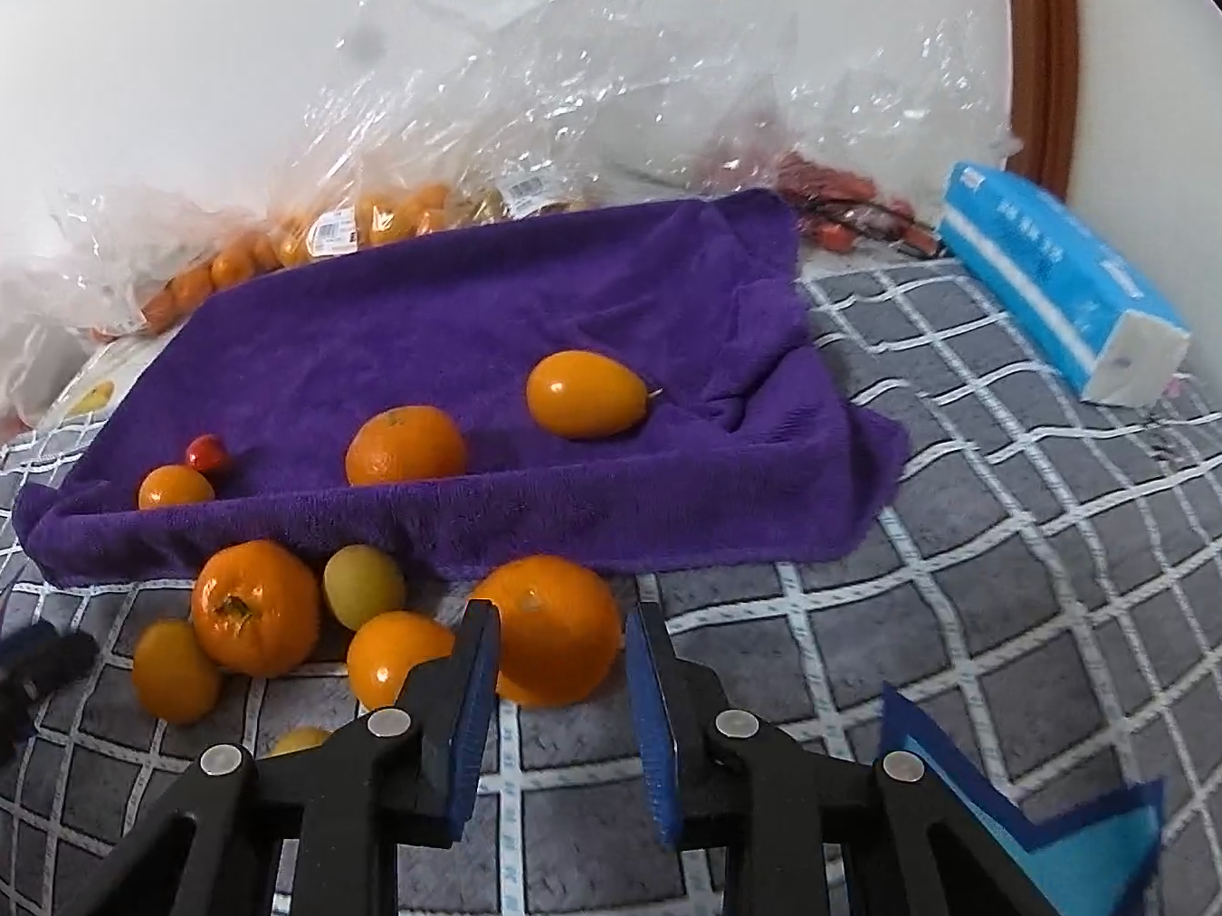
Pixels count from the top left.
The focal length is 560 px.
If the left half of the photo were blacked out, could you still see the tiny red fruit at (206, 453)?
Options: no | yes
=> no
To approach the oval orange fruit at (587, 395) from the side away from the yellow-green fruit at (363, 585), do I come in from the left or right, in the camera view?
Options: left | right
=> right
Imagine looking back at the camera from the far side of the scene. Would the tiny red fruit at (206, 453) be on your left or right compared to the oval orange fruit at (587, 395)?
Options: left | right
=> right
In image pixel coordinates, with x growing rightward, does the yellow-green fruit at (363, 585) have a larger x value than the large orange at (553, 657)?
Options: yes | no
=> no
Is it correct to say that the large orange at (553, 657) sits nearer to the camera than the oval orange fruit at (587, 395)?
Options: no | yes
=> yes
